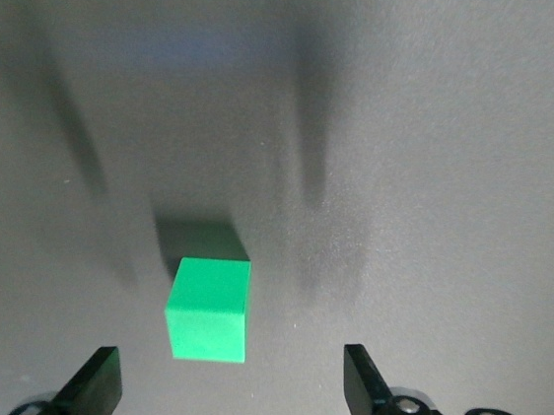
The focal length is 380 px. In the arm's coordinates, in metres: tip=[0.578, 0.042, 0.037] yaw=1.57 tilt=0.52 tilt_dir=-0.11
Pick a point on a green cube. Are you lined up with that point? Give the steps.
Green cube: at (207, 306)
Spot straight below the gripper: (235, 351)
Error right in the image ≈ -0.012 m
Error up in the image ≈ 0.022 m
Image right, in the arm's axes = (cos(yaw), sin(yaw)) = (cos(1.57), sin(1.57)) = (0.001, 1.000)
Image up, in the arm's axes = (-sin(yaw), cos(yaw)) = (-1.000, 0.001)
Move = error right * image right + error up * image up = -0.012 * (0.001, 1.000) + 0.022 * (-1.000, 0.001) = (-0.022, -0.012) m
Target = tip + move = (0.578, 0.042) + (-0.022, -0.012) = (0.556, 0.030) m
Length of the move = sqrt((-0.022)^2 + (-0.012)^2) = 0.025 m
Lined up (within 0.02 m)? 0.025 >= 0.02, so no
